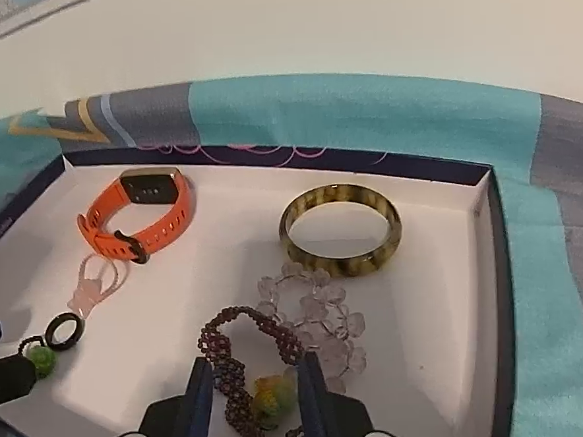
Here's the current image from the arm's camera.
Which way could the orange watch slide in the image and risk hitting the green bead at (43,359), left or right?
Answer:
Left
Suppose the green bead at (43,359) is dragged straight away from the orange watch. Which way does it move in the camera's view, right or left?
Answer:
Left
